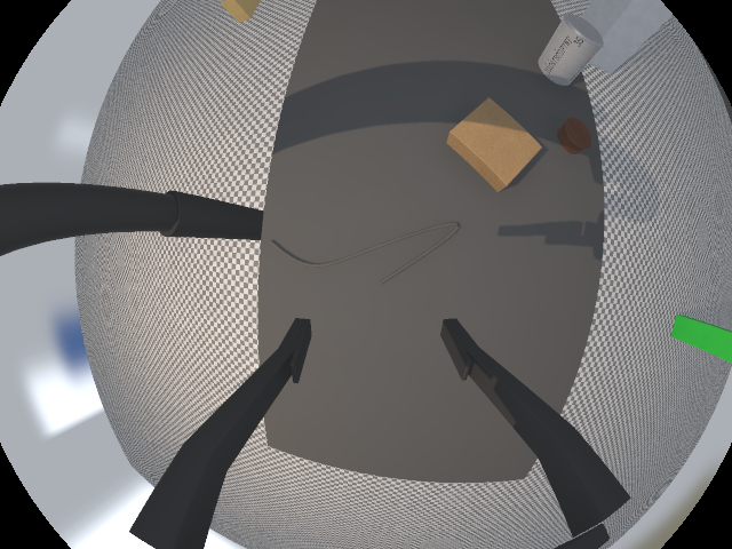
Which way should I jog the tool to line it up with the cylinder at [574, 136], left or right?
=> Right.
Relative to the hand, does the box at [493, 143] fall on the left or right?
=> Right.
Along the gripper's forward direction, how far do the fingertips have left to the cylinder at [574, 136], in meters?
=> About 0.160 meters.
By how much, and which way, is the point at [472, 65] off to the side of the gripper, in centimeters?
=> 16.3 centimeters right.
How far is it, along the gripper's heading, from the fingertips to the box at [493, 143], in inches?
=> About 6.7 inches.
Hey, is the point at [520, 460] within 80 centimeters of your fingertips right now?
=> Yes.
